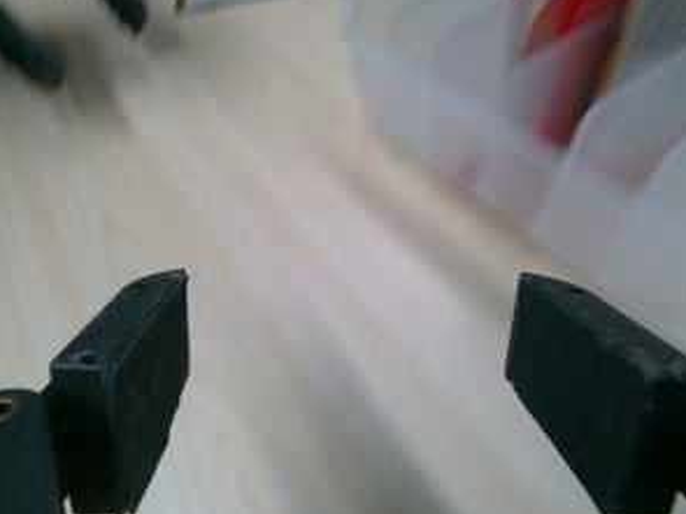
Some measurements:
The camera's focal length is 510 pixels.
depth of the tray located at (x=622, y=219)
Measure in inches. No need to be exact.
Close to 6 inches.

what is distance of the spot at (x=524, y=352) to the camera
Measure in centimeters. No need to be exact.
Close to 10 centimeters.

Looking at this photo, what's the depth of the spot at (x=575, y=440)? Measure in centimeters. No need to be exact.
Close to 8 centimeters.

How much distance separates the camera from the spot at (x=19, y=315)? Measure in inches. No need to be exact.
8 inches or so.

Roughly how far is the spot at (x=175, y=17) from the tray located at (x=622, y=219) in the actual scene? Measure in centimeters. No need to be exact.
The distance is about 31 centimeters.

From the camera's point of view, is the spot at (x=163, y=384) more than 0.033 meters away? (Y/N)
Y

